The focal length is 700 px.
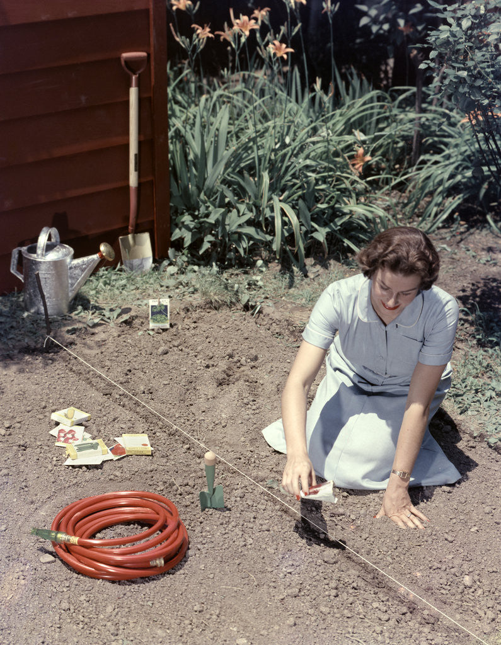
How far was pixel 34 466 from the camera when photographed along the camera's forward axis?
324 centimetres

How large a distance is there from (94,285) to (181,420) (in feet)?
4.90

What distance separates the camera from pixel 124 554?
8.75 feet

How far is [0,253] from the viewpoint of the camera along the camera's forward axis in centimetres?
443

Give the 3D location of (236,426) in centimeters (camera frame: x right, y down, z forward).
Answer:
(-7, 54, 361)

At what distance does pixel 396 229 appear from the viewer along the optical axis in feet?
9.04

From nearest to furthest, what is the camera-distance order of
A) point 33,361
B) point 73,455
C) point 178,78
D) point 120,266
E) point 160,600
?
point 160,600 → point 73,455 → point 33,361 → point 120,266 → point 178,78

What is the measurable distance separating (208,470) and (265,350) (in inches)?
57.3

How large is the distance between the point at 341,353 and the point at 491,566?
3.70 ft

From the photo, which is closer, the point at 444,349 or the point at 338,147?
the point at 444,349

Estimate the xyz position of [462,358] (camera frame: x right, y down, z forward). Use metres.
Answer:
(1.25, 0.21, 4.14)

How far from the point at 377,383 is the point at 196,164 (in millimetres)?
2557

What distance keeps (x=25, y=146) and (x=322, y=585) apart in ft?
10.1

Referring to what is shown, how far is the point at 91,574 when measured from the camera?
8.64 feet

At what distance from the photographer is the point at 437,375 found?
2.91 m

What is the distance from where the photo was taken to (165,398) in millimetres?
3779

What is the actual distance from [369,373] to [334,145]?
2624mm

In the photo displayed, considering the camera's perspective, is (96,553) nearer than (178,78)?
Yes

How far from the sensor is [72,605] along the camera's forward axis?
2.54m

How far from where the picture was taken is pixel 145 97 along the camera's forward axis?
184 inches

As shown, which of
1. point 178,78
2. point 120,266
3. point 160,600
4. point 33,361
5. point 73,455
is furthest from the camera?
point 178,78

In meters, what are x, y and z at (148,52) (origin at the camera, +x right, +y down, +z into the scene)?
(-0.66, -1.75, 4.55)

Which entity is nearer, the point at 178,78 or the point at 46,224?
the point at 46,224
